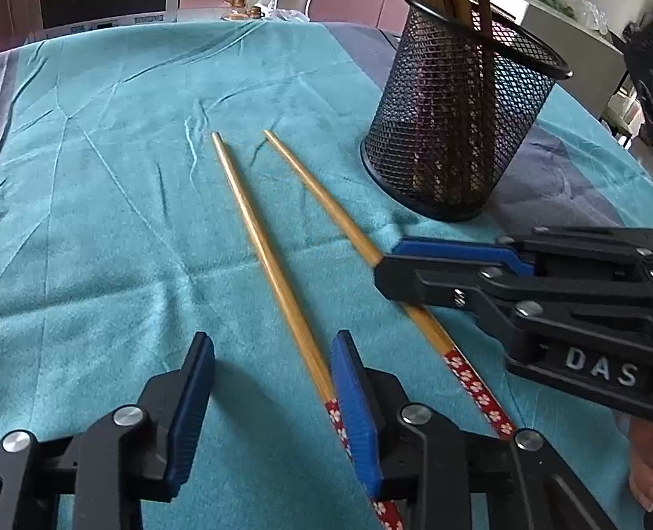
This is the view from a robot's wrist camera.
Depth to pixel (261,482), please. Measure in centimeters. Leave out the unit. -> 10
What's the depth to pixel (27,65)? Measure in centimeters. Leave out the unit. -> 18
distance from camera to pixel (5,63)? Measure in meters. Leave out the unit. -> 0.17
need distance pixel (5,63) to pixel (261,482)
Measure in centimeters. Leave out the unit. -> 30
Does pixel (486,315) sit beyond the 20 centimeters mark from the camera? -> no
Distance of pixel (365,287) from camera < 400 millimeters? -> yes
